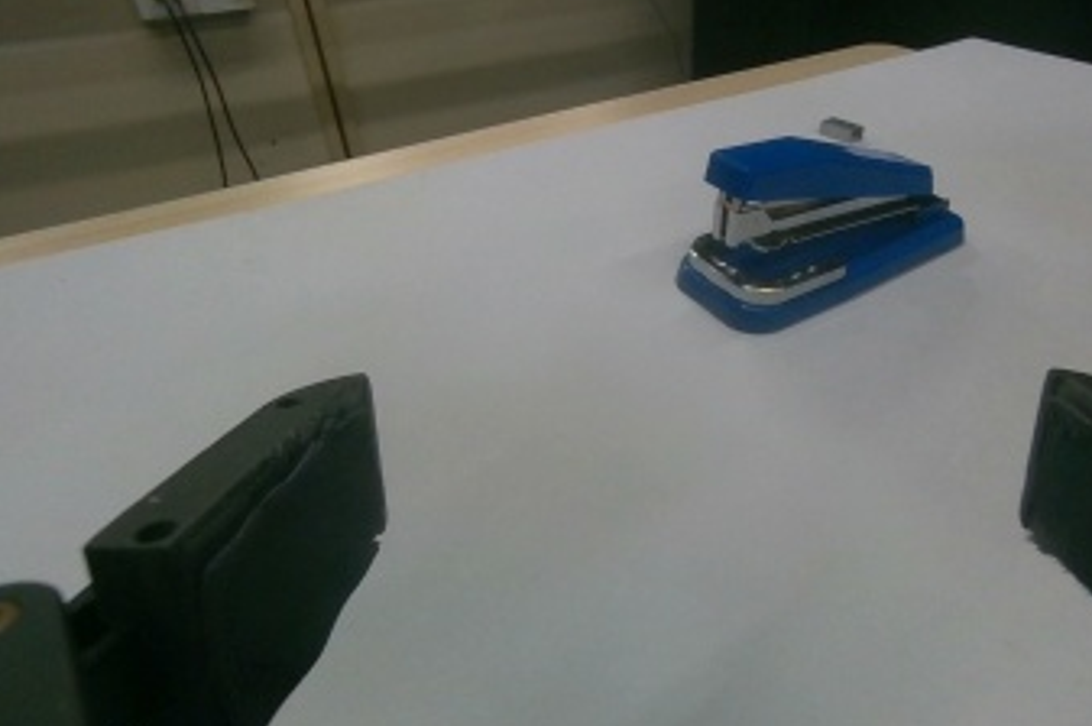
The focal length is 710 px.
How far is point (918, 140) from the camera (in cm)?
42.6
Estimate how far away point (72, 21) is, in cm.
107.4
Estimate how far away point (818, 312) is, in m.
0.279
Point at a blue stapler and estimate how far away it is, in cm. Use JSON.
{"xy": [831, 212], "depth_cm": 28.9}
